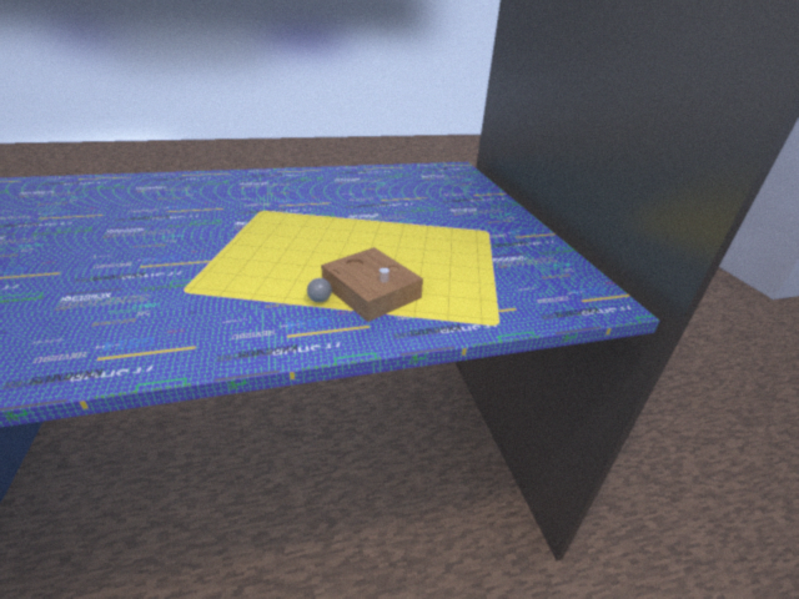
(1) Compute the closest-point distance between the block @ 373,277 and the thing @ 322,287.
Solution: 0.9 cm
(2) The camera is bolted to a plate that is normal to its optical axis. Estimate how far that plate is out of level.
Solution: 55°
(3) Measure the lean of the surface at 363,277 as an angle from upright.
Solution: 90°
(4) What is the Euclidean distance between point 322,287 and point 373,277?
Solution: 8.9 cm
